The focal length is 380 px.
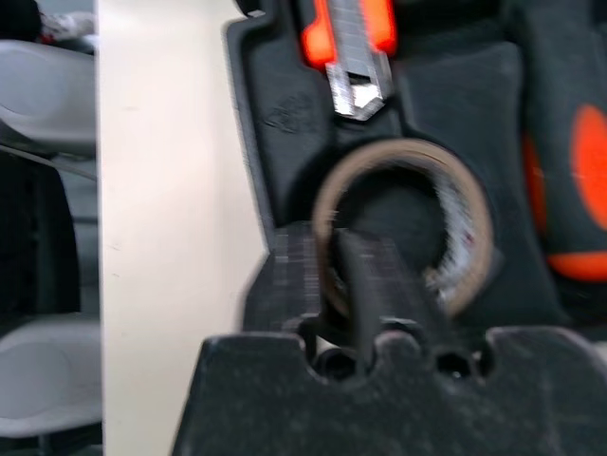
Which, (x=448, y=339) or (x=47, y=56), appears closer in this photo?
(x=448, y=339)

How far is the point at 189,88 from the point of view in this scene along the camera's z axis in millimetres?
132

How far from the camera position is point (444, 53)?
0.357 feet

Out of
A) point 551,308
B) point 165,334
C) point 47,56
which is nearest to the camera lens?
point 551,308

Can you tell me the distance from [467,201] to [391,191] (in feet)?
0.079

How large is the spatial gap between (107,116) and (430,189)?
0.116 meters

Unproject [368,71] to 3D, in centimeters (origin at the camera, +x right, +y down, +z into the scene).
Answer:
(2.0, -4.5, 10.9)

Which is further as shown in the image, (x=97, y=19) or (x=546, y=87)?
(x=97, y=19)

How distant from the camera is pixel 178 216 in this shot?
0.127 meters

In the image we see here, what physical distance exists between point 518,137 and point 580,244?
32 mm

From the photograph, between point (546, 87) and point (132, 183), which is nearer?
point (546, 87)

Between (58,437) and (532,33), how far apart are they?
0.373 metres

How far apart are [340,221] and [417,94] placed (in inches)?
1.67

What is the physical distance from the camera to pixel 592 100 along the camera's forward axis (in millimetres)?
96

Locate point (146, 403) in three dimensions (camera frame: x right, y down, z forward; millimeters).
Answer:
(-50, 58, 121)

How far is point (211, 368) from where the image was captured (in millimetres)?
56

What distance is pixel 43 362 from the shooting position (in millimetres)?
269

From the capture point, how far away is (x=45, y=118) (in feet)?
0.991

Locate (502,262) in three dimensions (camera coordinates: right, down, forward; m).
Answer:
(0.053, 0.010, 0.098)

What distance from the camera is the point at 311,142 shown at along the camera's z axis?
0.105m

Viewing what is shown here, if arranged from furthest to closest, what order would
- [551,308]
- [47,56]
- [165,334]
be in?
1. [47,56]
2. [165,334]
3. [551,308]

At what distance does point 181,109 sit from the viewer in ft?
0.432

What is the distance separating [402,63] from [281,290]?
0.260 ft
